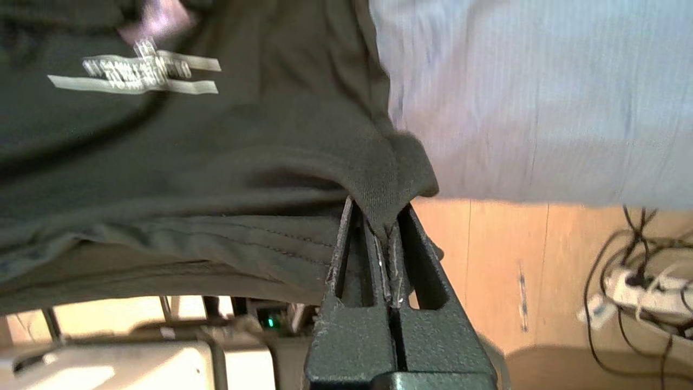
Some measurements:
**Of the two, pixel [618, 41] and pixel [655, 371], which one is farther back?
(A) pixel [618, 41]
(B) pixel [655, 371]**
(B) pixel [655, 371]

**How far does pixel [655, 125] lie from the point of view of this shot?
(A) 321mm
(B) 542mm
(C) 915mm**
(A) 321mm

**How far back from the lens is pixel [645, 227]?
(A) 874mm
(B) 229mm
(C) 447mm
(D) 117mm**
(A) 874mm

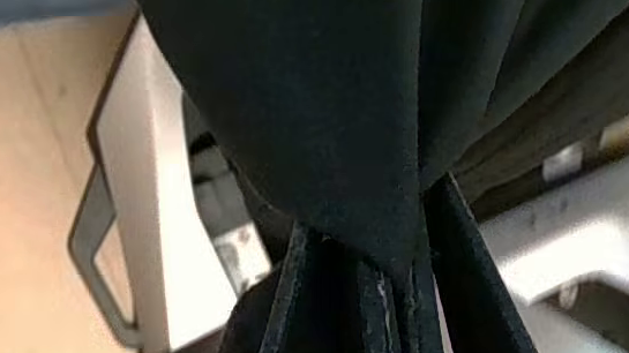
**Of the two, pixel [137, 190] and pixel [54, 66], which one is farther back?
(A) pixel [54, 66]
(B) pixel [137, 190]**
(A) pixel [54, 66]

**How far does pixel [96, 313] lie from the point of view of this shot?
(A) 1654mm
(B) 995mm
(C) 599mm**
(B) 995mm

**How far back from the lens is pixel [180, 170]?
(A) 106mm
(B) 199mm
(C) 373mm
(D) 699mm**
(D) 699mm

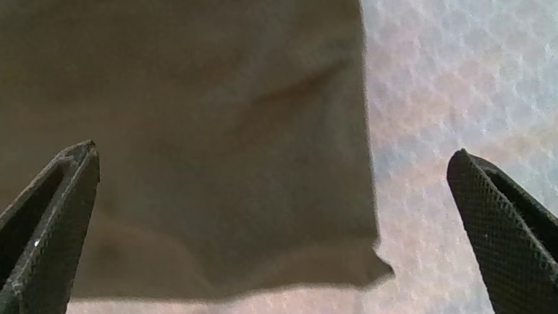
**Of the two, pixel [127, 261] and pixel [32, 22], which one is farther back?
(A) pixel [32, 22]
(B) pixel [127, 261]**
(B) pixel [127, 261]

**How far does the garment at pixel [134, 77] lie from the point of view of this shot?
(A) 149mm
(B) 237mm**
(A) 149mm

**How far back from the lens is pixel [106, 130]?
(A) 71mm
(B) 104mm
(C) 154mm
(D) 226mm**
(C) 154mm

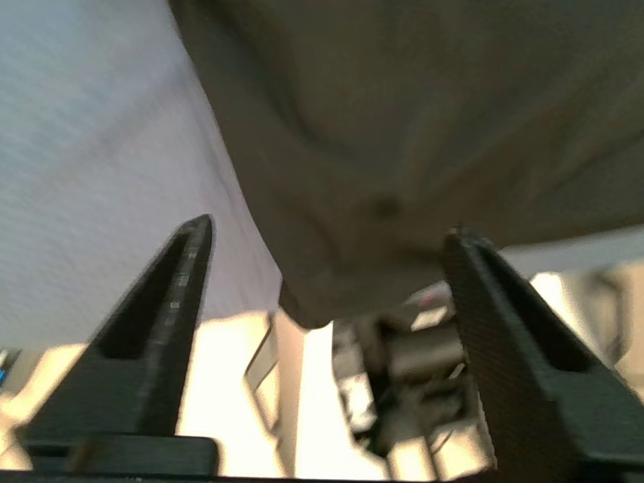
**Of the two, pixel [540, 150] and pixel [251, 109], which one is farther back?
(A) pixel [540, 150]
(B) pixel [251, 109]**
(A) pixel [540, 150]

**How far does pixel [465, 62] lie from the point of view of this shot?
(A) 118mm
(B) 204mm
(C) 68mm**
(B) 204mm

**How far back from the lens is the garment at pixel [299, 308]?
(A) 243mm
(B) 2259mm
(C) 511mm
(D) 1075mm**
(A) 243mm

